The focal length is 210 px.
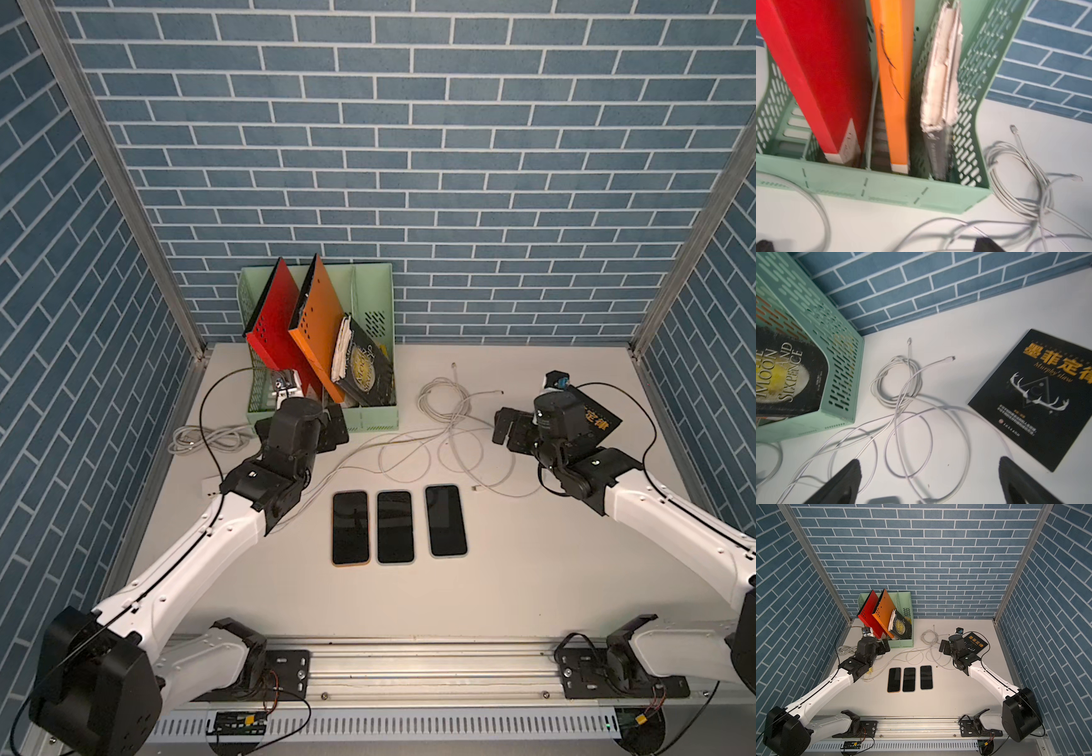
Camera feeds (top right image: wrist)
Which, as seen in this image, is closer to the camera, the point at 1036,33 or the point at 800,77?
the point at 800,77

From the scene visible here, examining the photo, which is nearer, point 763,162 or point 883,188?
point 763,162

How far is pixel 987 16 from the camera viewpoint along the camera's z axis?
35.7 cm

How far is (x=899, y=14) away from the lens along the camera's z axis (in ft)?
0.432

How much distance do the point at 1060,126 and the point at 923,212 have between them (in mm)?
416

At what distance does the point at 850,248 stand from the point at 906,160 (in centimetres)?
13.9

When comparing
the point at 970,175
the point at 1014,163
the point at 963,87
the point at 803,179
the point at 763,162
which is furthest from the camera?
the point at 1014,163

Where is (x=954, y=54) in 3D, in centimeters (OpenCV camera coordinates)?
(2.6, -6.2, 20.5)

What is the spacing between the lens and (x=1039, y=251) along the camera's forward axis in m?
0.377

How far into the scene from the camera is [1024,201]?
16.59 inches

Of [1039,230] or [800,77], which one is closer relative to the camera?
[800,77]

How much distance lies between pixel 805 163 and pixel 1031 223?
370 mm

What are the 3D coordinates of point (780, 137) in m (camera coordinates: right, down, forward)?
(-0.244, 0.019, 0.315)

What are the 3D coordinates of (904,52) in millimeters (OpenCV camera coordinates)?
(-16, -54, 165)

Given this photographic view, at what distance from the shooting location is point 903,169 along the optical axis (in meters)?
0.275

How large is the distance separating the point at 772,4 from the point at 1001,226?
1.317 feet

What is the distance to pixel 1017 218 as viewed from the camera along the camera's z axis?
39.5 centimetres

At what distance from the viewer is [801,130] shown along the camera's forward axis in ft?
1.100

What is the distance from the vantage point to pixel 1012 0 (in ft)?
1.020

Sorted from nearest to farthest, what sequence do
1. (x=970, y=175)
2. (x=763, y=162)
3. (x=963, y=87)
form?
(x=763, y=162)
(x=970, y=175)
(x=963, y=87)

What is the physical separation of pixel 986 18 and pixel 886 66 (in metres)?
0.264

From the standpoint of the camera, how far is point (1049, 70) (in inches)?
21.96

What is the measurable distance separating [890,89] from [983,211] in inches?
11.15
